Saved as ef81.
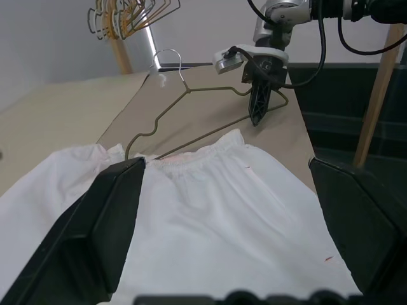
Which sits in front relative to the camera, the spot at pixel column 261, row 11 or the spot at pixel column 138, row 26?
The spot at pixel column 261, row 11.
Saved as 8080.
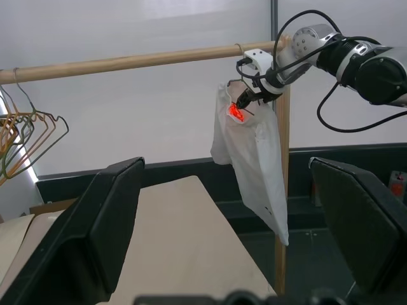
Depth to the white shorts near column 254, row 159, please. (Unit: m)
0.561 metres.
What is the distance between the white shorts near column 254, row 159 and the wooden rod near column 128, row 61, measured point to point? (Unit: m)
0.383 metres.
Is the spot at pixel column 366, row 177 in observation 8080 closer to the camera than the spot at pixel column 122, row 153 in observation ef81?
Yes.
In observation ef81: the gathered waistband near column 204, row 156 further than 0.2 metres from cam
Yes.
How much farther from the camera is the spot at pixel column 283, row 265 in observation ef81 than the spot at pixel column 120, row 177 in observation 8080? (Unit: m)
0.161 metres.
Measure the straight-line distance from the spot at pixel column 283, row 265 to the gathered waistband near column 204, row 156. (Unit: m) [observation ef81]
0.196 metres.
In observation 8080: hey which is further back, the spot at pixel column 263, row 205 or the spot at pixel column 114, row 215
The spot at pixel column 263, row 205.
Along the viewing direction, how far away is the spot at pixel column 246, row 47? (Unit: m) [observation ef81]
0.396 metres.
